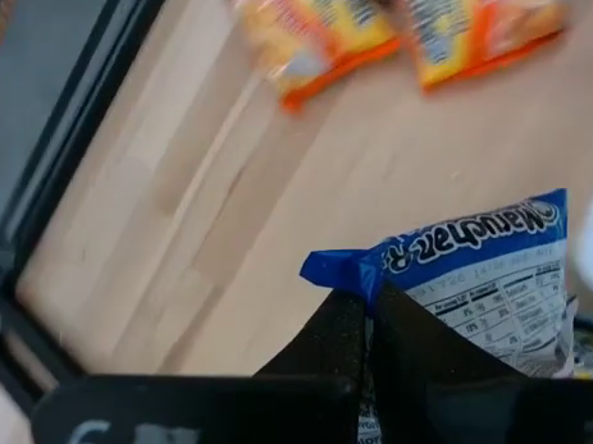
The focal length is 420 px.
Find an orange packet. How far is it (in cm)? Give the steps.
Location: (478, 23)
Edges: (409, 37), (553, 37)
Apparent span = 553 − 409 = 144 px
Physical span ≈ 10.9 cm
Depth = focal length × physical span / apparent span = 420 × 10.9 / 144 = 31.8 cm
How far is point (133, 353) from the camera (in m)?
0.445
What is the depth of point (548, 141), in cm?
32.7
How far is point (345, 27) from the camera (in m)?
0.354
